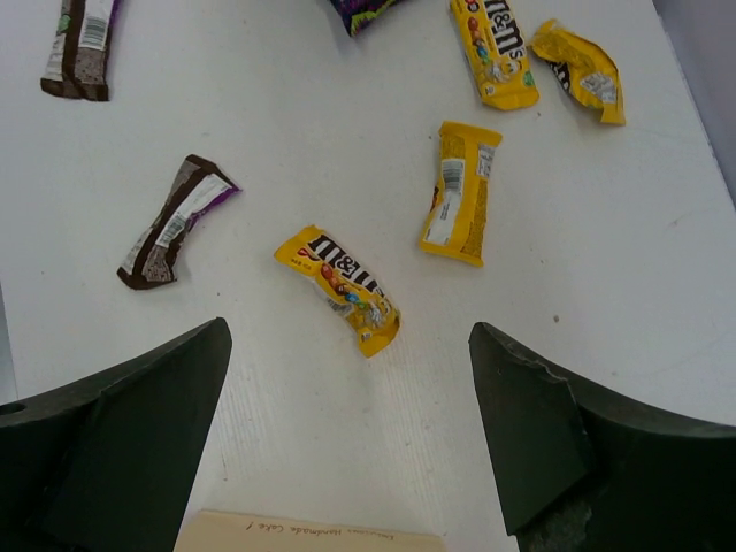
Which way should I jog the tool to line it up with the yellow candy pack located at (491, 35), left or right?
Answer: Right.
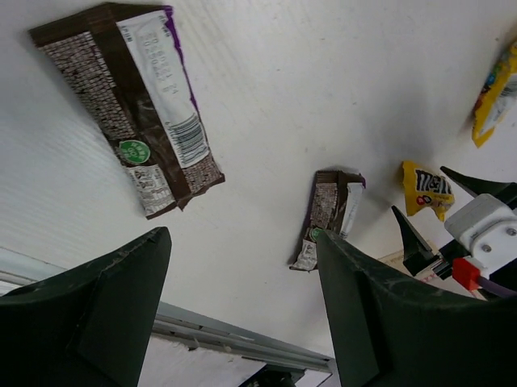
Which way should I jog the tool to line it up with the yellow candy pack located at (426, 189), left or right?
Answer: Right.
